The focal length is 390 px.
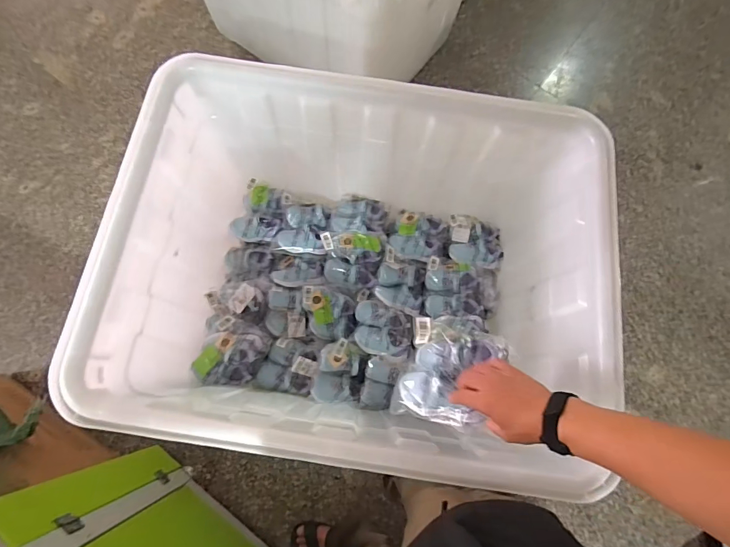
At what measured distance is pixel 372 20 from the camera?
3.446ft

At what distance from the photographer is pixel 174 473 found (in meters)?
1.111

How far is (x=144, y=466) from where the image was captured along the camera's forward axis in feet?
3.499

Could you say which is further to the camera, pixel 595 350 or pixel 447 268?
pixel 447 268

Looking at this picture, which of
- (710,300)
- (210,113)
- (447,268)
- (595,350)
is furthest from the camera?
(710,300)

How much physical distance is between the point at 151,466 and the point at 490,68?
183.3 cm

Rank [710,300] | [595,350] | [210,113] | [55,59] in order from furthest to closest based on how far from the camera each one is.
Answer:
[55,59]
[710,300]
[210,113]
[595,350]

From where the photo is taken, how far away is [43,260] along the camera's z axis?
1.421m

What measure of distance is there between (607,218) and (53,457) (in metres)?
1.429

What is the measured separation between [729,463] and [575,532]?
1.123 metres

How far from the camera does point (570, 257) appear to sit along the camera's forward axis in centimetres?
80.8

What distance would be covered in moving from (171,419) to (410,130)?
2.447ft

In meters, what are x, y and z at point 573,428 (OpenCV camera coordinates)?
(0.230, 0.171, 0.433)

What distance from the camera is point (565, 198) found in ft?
2.780

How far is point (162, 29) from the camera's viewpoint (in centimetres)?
165.5

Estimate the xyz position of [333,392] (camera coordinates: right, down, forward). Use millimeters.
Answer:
(-85, 322, 1059)

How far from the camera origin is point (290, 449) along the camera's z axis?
64.3cm

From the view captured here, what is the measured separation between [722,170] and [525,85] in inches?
31.59

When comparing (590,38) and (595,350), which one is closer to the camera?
(595,350)

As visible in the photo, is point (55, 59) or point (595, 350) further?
point (55, 59)

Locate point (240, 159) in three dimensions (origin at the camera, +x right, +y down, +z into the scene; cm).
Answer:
(-34.6, -31.6, 108.6)

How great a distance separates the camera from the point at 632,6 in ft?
5.498

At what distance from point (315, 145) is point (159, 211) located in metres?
0.402
